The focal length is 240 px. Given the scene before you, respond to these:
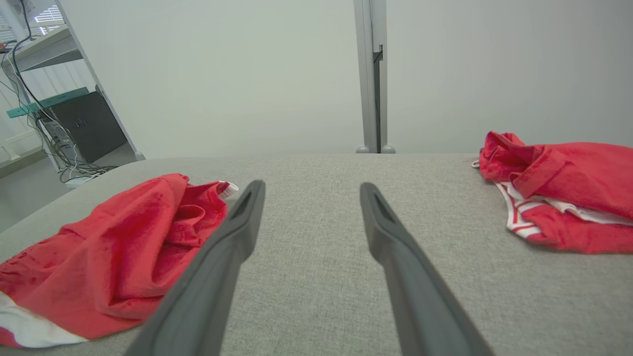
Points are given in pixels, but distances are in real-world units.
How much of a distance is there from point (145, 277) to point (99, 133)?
2195 mm

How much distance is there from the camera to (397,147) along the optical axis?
0.66 m

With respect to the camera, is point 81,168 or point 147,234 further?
point 81,168

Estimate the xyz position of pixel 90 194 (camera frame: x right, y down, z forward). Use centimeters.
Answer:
(-42.0, 3.8, 44.2)

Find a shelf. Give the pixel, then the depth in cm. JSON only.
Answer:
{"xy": [44, 45], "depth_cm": 103.3}

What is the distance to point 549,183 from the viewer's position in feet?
0.65

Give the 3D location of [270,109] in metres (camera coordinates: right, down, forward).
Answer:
(-0.129, -0.192, 0.714)

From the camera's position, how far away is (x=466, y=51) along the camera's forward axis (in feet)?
1.64

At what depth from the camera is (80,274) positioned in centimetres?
18.1

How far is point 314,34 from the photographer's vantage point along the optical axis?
1.884ft

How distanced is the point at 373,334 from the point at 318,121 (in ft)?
1.93

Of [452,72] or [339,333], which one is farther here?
[452,72]

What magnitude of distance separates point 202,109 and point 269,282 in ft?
2.42

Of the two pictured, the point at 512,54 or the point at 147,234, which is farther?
the point at 512,54

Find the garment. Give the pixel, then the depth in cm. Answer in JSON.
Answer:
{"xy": [113, 246], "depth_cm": 18.6}

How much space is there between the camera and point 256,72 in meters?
0.67

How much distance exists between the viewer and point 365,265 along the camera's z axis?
0.20 meters

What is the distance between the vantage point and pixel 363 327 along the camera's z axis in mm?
163

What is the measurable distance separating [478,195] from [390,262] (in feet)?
0.79
